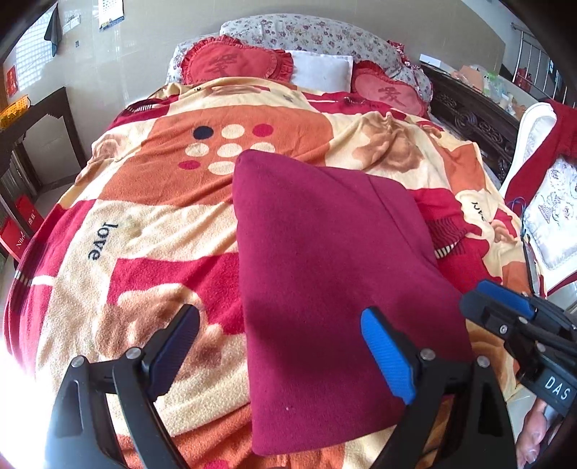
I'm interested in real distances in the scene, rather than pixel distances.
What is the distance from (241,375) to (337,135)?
35.8cm

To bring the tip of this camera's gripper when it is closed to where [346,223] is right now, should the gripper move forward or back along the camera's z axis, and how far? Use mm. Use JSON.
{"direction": "forward", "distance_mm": 46}

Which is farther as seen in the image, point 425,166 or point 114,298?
point 425,166

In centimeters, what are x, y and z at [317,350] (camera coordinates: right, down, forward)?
(2.3, 6.2, 12.0)

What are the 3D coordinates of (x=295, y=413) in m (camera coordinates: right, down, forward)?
(0.010, 0.095, 0.099)

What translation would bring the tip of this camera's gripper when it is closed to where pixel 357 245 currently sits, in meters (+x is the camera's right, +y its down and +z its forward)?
(0.062, -0.035, 0.036)

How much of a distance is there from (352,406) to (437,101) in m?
1.587

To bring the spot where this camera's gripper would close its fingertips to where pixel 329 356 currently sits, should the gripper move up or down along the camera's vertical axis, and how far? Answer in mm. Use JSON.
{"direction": "down", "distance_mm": 31}

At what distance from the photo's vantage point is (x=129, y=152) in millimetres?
305

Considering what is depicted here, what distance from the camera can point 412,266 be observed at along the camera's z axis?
0.515 ft

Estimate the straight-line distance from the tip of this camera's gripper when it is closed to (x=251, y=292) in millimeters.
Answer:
21

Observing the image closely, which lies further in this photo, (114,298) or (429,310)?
(114,298)

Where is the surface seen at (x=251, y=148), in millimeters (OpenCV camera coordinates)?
(-42, -153, 318)

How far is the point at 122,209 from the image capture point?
0.232m

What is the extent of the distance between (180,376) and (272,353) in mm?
88

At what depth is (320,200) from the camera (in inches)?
7.36

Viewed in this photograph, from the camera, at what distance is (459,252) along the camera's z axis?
0.783 feet

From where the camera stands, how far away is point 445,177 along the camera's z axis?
0.347 metres

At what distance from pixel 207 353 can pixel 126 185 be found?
0.247 meters

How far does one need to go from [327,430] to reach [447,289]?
0.461 feet

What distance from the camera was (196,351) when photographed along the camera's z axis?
6.18 inches

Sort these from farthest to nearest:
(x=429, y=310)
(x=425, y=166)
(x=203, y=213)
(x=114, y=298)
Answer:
(x=425, y=166) → (x=203, y=213) → (x=114, y=298) → (x=429, y=310)

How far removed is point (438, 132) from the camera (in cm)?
49.8

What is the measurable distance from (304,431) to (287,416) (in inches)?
0.55

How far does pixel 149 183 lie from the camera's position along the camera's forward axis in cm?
25.8

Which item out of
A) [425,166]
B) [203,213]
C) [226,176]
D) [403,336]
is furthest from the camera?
[425,166]

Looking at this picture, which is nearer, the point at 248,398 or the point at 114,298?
the point at 248,398
